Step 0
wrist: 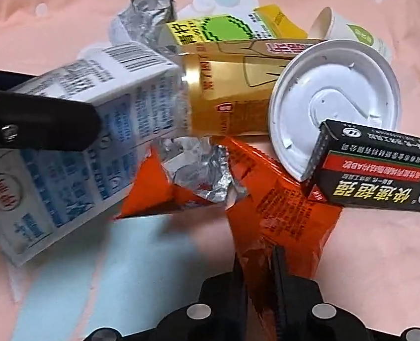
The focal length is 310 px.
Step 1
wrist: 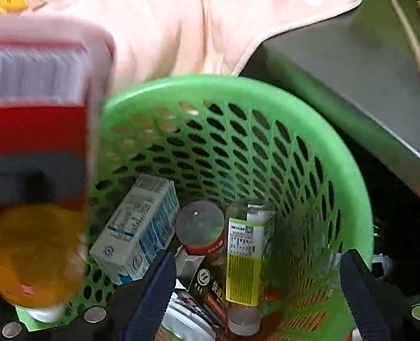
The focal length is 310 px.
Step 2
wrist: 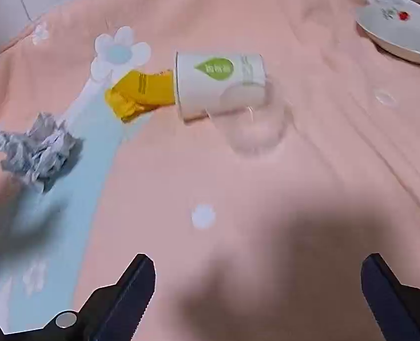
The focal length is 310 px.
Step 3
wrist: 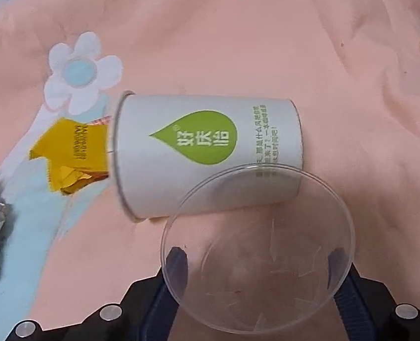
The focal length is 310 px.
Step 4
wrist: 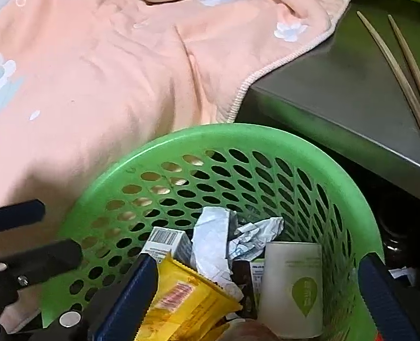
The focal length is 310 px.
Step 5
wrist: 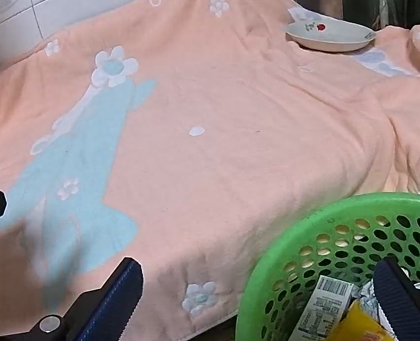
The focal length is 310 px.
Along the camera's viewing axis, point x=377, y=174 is 28.4 centimeters out.
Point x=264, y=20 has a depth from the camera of 57.2 centimeters.
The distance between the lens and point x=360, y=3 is 57.8 centimeters.
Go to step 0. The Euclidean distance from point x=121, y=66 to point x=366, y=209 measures 16.2 centimeters.
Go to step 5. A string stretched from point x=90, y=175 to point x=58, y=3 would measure 42.8 centimeters.
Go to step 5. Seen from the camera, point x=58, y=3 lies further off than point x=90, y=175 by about 16.4 centimeters.
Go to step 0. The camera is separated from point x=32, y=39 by 35.6 centimeters.
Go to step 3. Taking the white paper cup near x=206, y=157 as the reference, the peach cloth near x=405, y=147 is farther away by 3.0 centimeters.
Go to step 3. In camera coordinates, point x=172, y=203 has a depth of 13.7 centimeters.
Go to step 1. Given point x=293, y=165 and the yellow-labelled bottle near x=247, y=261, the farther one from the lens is the yellow-labelled bottle near x=247, y=261.
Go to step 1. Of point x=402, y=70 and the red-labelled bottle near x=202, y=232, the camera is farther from the red-labelled bottle near x=202, y=232.
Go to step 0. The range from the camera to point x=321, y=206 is 16.5 centimeters.
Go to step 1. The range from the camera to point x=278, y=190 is 31.0 centimeters.
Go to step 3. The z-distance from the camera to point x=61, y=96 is 31.6 centimeters.
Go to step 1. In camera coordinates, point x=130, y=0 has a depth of 29.8 centimeters.
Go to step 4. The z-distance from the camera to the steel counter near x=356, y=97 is 21.7 centimeters.
